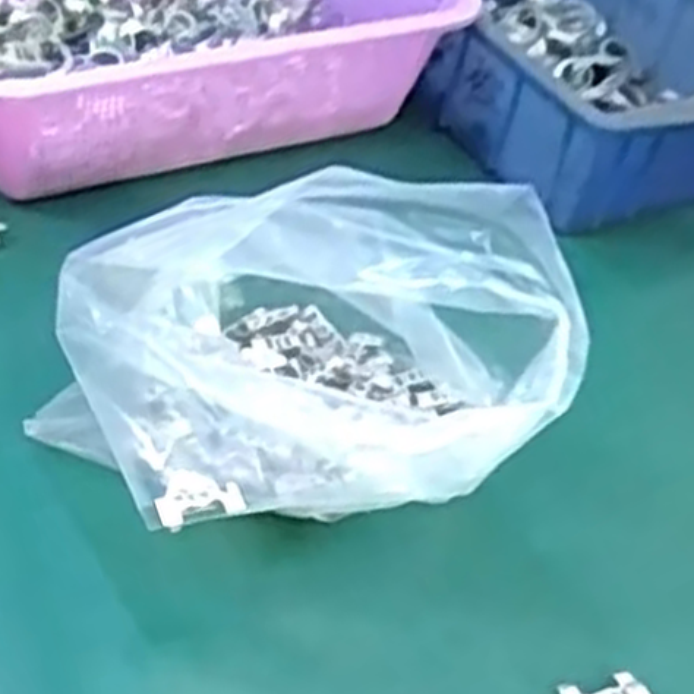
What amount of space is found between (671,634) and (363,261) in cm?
18.3

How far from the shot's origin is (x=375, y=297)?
1.419ft

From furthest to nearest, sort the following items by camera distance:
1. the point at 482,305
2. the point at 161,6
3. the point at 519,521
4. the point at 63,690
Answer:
the point at 161,6
the point at 519,521
the point at 482,305
the point at 63,690

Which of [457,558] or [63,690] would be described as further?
[457,558]

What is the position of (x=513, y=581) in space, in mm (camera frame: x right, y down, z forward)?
(64, 92, 440)

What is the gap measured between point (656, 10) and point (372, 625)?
0.493 metres

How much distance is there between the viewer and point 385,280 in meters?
0.426

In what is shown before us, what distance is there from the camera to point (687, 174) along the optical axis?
66.5 centimetres

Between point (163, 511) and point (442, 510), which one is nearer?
point (163, 511)

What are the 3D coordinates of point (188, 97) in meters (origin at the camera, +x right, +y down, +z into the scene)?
(-0.081, -0.123, 0.574)

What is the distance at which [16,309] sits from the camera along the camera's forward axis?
507mm

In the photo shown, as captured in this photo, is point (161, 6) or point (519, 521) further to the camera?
point (161, 6)

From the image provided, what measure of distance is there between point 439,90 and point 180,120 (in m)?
0.172

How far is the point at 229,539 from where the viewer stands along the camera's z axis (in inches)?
16.80

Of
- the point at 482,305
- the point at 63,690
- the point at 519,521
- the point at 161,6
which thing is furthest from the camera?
the point at 161,6

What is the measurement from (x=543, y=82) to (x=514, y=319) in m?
0.249

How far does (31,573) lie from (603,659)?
21.5 cm

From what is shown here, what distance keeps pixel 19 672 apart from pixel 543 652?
0.633 feet

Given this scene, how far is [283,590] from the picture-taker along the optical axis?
420 millimetres

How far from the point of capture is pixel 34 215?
568 mm

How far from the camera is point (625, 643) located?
42.8 cm

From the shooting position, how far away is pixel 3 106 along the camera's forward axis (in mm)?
508

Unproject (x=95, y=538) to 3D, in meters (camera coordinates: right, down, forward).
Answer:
(-0.095, 0.072, 0.413)
